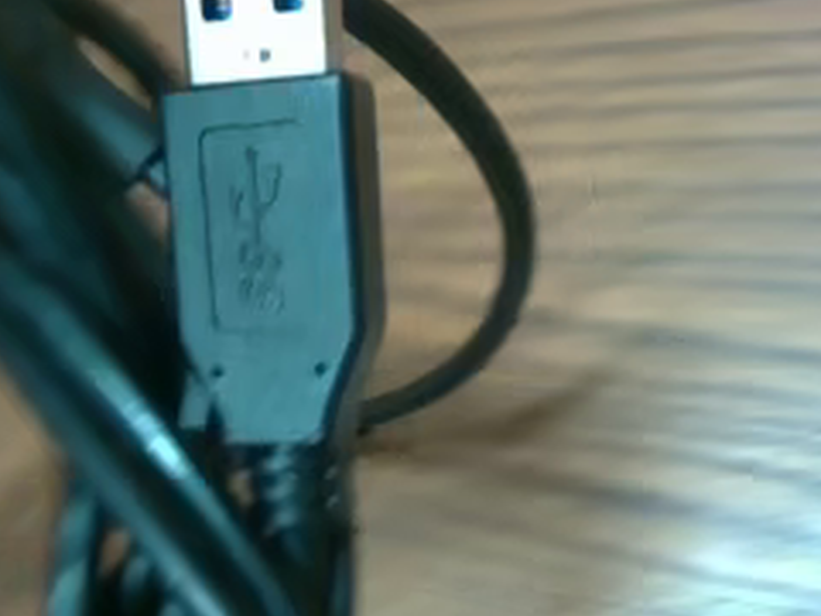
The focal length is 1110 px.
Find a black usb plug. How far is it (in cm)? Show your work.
Location: (275, 118)
Edge pixels: (172, 187), (373, 174)
Size in pixels = √((373 − 172)² + (187 − 174)²) = 201 px
True size ≈ 1.8 cm
Distance from the camera = focal length × true size / size in pixels = 1110 × 1.8 / 201 = 9.9 cm
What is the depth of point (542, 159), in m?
0.219
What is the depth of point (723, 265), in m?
0.202
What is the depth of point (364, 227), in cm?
9.6
